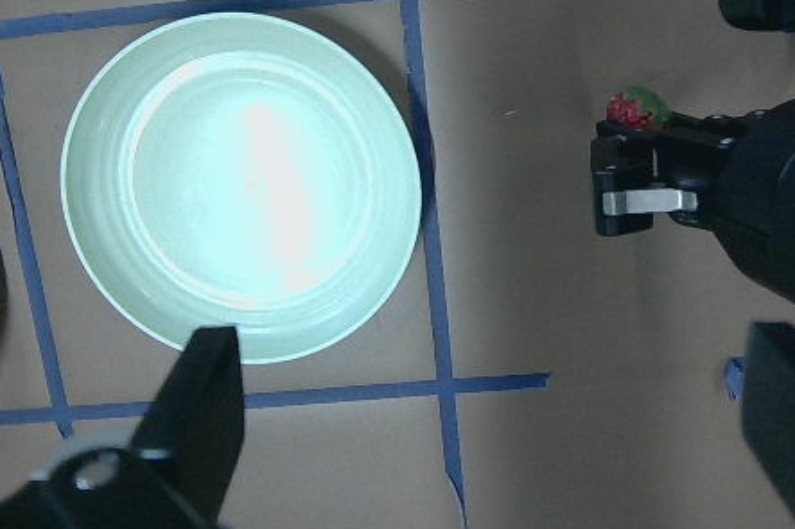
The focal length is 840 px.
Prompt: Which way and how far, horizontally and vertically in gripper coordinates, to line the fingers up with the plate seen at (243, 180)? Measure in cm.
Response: left: 12.3 centimetres, down: 4.4 centimetres

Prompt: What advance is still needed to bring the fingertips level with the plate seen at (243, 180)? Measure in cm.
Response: 30.4 centimetres

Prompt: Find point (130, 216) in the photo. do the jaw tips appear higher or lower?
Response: lower

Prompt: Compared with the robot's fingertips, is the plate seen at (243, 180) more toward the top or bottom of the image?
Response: top

